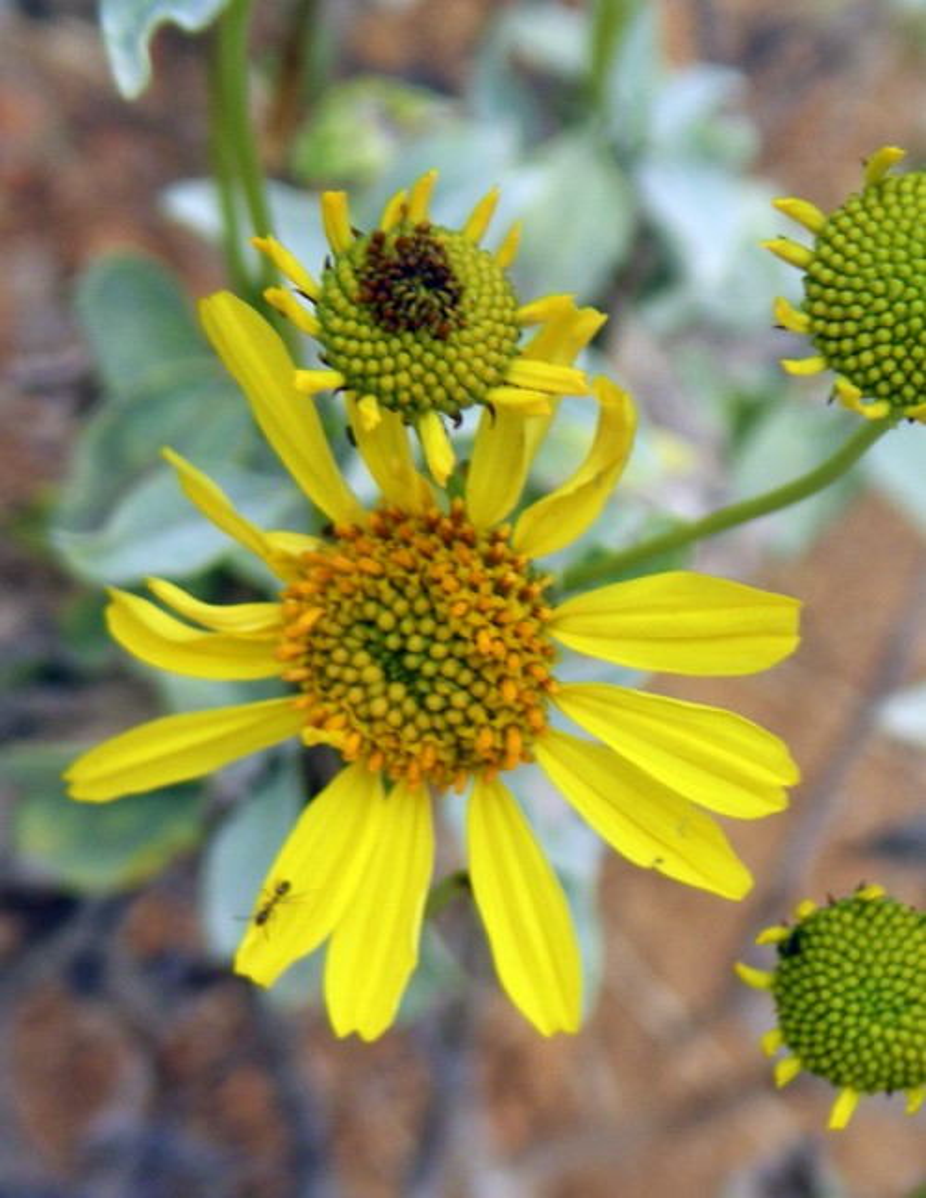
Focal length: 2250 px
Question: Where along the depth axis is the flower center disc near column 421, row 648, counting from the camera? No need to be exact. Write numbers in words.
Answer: Eleven centimetres

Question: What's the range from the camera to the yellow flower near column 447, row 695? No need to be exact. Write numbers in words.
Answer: Eleven centimetres

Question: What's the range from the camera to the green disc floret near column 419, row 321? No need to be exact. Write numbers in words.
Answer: Ten centimetres

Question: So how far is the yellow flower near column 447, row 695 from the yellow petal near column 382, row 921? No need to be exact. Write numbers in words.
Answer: One centimetre

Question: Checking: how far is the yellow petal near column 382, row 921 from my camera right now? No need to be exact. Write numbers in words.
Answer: Eleven centimetres

